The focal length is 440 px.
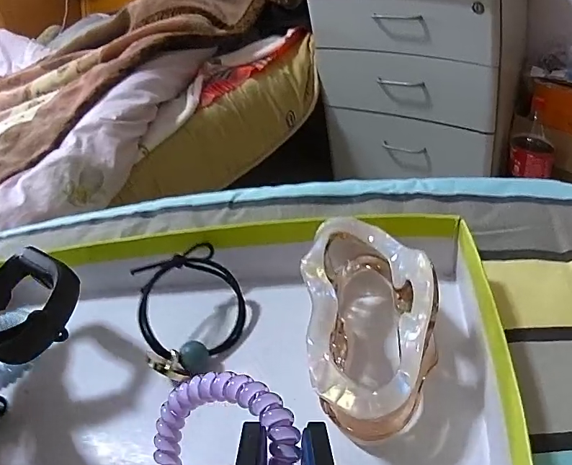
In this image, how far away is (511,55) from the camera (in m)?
0.797

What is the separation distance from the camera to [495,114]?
0.769 metres

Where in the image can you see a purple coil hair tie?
[210, 396]

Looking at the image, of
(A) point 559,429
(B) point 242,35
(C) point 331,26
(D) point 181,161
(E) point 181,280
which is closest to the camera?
(A) point 559,429

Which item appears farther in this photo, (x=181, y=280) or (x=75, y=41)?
(x=75, y=41)

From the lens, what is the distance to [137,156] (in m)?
0.680

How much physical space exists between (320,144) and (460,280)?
96.6 cm

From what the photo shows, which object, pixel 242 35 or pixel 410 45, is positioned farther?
pixel 242 35

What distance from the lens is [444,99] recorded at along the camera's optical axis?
80.9 cm

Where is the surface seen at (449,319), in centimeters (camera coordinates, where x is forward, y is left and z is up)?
(18.2, -7.2, -3.6)

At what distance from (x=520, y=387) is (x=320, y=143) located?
100.8cm

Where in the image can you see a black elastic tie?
(196, 310)

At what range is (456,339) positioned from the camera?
17.3cm

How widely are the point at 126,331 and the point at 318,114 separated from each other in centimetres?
91.4

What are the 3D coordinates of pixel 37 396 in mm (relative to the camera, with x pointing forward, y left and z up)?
(181, 122, -74)

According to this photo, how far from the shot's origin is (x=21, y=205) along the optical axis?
50.4 centimetres

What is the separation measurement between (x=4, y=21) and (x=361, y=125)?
171.9 cm

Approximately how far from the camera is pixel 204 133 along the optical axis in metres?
0.784

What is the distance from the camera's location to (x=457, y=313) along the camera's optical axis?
18.4 cm
